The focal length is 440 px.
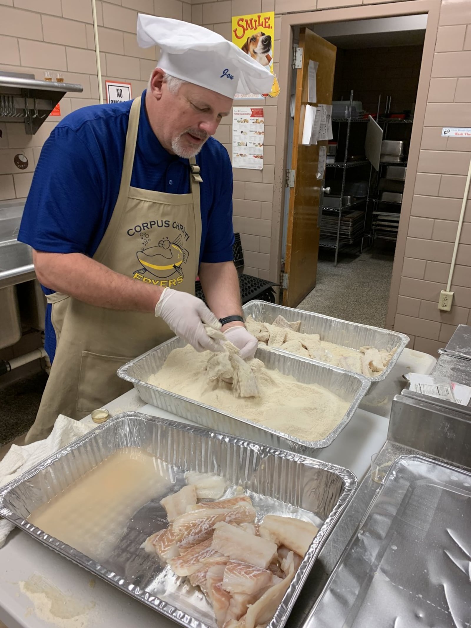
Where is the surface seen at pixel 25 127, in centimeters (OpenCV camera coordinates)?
(-124, -110, 259)

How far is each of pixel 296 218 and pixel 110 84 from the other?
1775 mm

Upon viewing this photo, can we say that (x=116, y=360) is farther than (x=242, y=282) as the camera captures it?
No

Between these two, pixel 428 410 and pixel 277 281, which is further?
pixel 277 281

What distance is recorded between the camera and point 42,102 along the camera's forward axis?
2.47m

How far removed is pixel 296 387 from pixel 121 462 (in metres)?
0.56

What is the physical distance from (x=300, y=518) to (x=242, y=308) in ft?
3.24

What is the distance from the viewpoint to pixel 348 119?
16.5ft

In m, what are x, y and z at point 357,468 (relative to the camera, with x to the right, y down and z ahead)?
(0.30, 0.38, 1.08)

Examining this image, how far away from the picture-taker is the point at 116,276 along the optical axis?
1.31 metres

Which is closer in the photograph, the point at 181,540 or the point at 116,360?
the point at 181,540

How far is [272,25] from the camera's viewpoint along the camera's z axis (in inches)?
128

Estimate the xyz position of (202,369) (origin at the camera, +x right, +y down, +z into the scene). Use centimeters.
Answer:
(-10, 18, 141)

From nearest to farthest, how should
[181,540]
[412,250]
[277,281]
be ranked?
[181,540] < [412,250] < [277,281]

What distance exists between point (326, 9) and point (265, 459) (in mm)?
3224

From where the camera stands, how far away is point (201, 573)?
2.52 ft

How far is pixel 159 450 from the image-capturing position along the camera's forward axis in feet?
3.65

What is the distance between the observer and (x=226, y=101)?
1338mm

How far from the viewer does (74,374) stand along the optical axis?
1522mm

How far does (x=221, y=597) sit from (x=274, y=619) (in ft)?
0.33

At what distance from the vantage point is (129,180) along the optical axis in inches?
54.4

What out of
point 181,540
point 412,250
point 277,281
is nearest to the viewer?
point 181,540

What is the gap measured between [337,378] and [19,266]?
1.84 m
